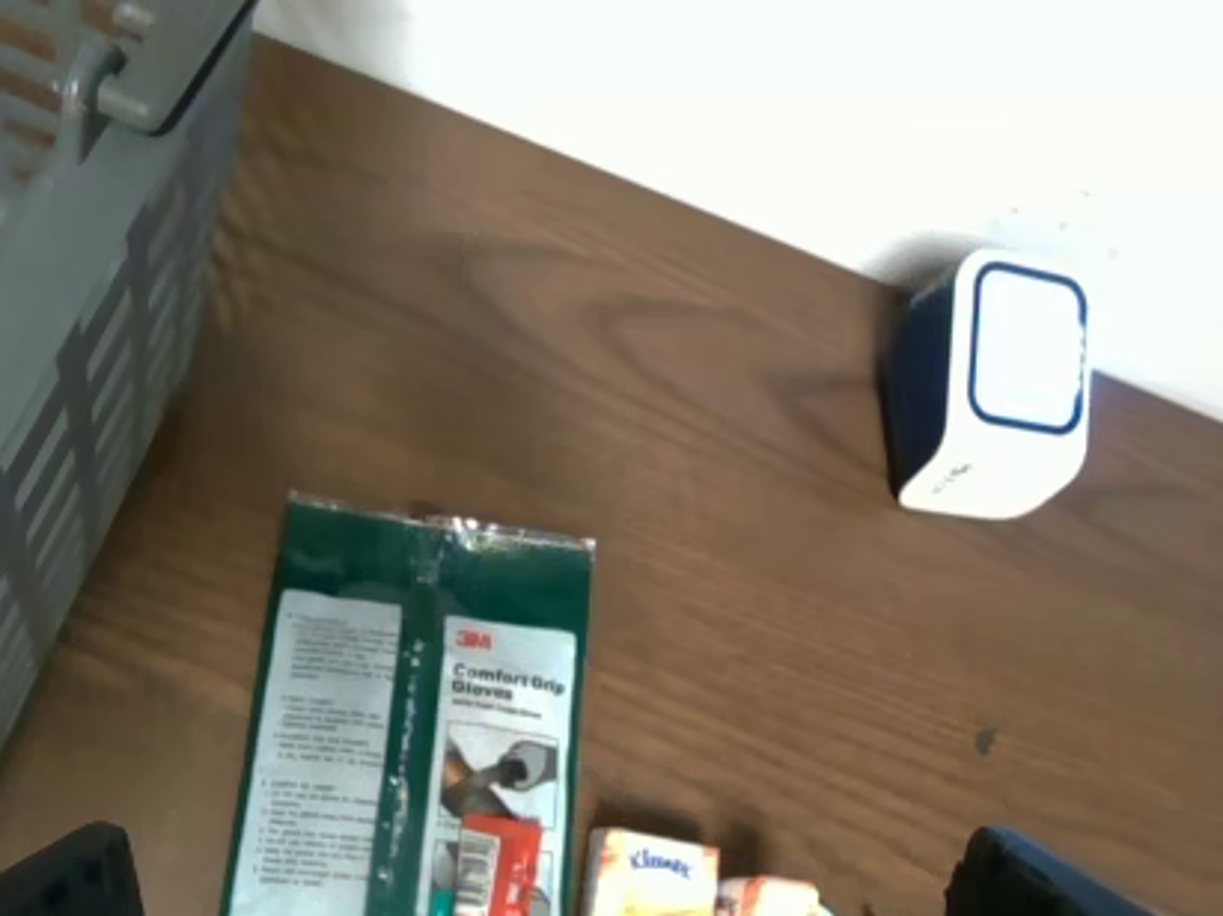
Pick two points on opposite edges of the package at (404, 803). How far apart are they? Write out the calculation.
Actual size ≈ 13.1 cm
Edge pixels: (244, 782), (565, 824)
Apparent size = sqrt((565 - 244)^2 + (824 - 782)^2) = 324 px
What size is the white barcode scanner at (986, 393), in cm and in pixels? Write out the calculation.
Actual size ≈ 14.0 cm
Edge pixels: (986, 251), (986, 515)
Apparent size = 515 - 251 = 264 px
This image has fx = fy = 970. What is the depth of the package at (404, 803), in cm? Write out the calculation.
Depth = focal length * actual size / apparent size = 970 * 13.1 / 324 = 39.2 cm
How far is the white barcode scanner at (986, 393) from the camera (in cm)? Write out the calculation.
Depth = focal length * actual size / apparent size = 970 * 14.0 / 264 = 51.4 cm
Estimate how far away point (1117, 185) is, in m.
0.50
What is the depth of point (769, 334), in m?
0.55
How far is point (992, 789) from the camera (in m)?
0.49
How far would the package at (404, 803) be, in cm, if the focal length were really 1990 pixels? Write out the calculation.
Depth = focal length * actual size / apparent size = 1990 * 13.1 / 324 = 80.5 cm
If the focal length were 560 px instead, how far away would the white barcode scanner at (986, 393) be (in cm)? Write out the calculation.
Depth = focal length * actual size / apparent size = 560 * 14.0 / 264 = 29.7 cm
